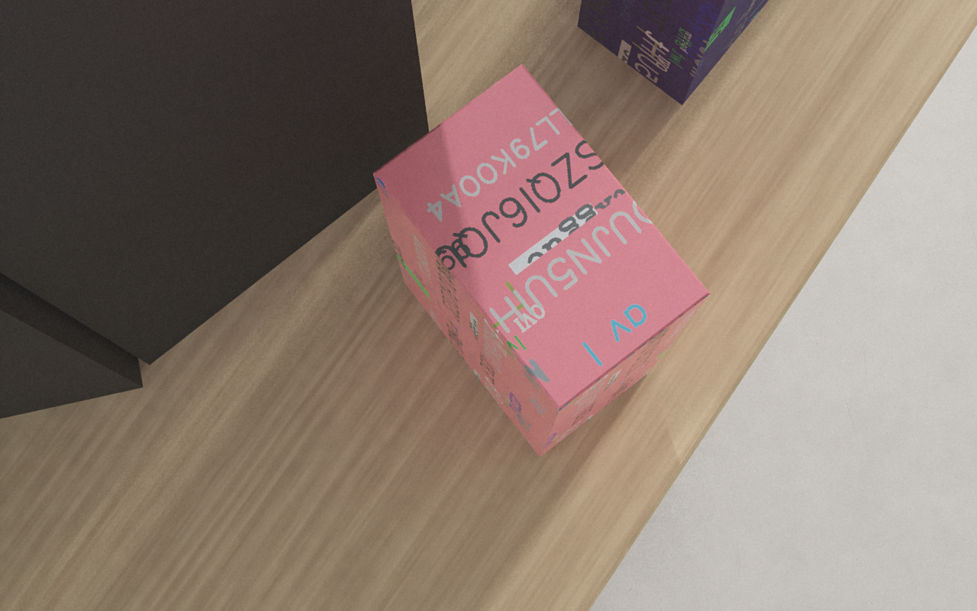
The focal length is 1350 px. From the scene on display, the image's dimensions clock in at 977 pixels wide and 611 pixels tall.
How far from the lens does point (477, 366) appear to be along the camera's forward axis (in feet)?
1.82

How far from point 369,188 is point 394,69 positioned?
10.6 cm

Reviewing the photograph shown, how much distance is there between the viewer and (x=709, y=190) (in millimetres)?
605

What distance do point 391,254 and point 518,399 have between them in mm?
126

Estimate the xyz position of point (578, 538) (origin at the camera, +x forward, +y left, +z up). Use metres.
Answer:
(0.575, -0.038, -0.099)

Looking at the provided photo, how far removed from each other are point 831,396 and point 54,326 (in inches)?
45.54

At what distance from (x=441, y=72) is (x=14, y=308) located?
252 millimetres

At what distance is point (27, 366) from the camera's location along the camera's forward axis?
497mm

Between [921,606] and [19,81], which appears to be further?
[921,606]

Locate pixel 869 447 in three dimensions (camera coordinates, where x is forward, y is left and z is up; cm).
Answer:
(148.2, -41.8, -15.6)

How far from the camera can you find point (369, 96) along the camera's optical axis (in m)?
0.50

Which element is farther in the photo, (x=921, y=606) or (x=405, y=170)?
(x=921, y=606)

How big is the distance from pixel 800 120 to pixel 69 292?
0.33 metres

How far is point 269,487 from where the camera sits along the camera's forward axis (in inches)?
22.82

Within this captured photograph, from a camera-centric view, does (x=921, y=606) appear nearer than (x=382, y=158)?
No

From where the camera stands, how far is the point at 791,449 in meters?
1.48

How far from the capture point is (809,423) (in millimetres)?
1488

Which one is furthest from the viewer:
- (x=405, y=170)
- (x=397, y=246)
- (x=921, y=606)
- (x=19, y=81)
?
(x=921, y=606)

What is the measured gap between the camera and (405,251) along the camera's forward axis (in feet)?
1.66

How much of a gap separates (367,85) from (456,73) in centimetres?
13.0

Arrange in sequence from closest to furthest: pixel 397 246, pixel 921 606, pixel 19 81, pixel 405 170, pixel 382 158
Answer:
pixel 19 81 < pixel 405 170 < pixel 397 246 < pixel 382 158 < pixel 921 606

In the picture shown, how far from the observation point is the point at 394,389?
1.929 feet

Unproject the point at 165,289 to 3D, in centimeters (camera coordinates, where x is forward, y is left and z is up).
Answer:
(52.4, 12.5, 0.6)
